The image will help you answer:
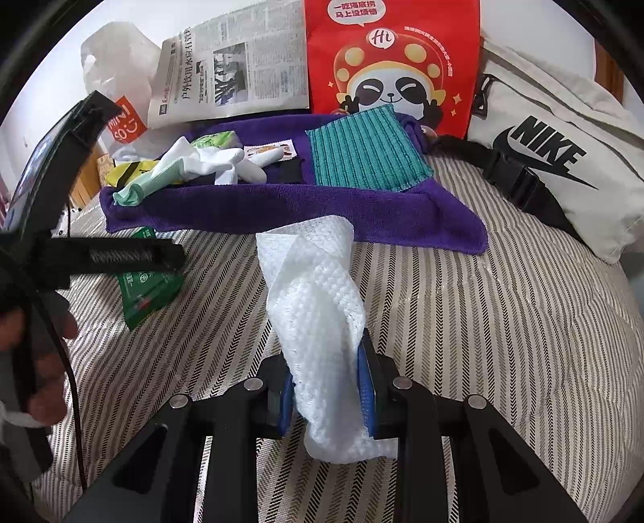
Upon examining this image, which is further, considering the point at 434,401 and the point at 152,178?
the point at 152,178

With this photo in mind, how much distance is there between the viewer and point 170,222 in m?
0.192

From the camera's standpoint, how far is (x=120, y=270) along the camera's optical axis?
0.306 feet

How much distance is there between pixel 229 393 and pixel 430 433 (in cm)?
6.3

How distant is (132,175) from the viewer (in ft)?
0.628

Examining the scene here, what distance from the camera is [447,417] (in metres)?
0.062

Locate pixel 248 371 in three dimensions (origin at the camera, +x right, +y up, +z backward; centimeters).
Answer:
(-4.1, -5.2, -11.8)

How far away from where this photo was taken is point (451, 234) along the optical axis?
159 millimetres

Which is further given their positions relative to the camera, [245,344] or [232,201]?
[232,201]

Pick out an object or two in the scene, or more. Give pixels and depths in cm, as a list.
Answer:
- fluffy purple towel [290, 209]: 16.7 cm

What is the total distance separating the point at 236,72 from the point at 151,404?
413mm

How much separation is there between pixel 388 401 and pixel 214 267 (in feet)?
0.478

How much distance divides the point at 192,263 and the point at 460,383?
0.194 m

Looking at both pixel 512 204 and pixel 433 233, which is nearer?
pixel 433 233

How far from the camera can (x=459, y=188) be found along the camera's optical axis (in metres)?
0.225

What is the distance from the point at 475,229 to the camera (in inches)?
6.11

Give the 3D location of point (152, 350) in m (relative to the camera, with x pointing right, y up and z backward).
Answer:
(-0.110, -0.049, -0.123)

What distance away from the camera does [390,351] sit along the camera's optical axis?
12.1cm
